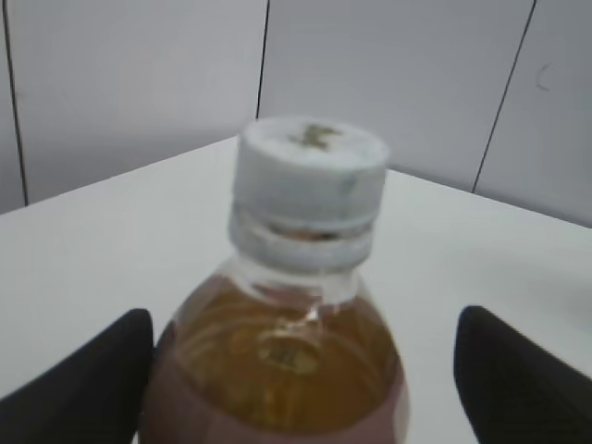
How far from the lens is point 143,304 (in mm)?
344

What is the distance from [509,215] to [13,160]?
578 mm

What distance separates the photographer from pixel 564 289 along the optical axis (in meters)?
0.442

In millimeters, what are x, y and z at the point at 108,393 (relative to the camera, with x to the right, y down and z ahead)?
(-38, 38, 93)

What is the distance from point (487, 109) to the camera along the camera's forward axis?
603 mm

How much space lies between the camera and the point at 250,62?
0.733 m

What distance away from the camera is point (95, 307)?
1.098 ft

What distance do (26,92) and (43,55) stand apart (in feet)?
0.136

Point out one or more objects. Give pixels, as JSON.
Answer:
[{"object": "cap", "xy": [311, 179]}]

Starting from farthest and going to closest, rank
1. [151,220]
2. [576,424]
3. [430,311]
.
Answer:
[151,220] → [430,311] → [576,424]

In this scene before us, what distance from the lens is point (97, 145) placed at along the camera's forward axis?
56.4 cm

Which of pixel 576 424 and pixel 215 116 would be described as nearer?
pixel 576 424

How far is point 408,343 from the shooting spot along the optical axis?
0.342m

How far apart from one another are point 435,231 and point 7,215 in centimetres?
43.8

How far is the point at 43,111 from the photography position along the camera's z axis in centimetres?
49.0

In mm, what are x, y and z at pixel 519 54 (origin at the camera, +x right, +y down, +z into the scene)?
(275, -188, 566)

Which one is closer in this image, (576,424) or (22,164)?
(576,424)

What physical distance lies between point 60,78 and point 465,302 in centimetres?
46.8
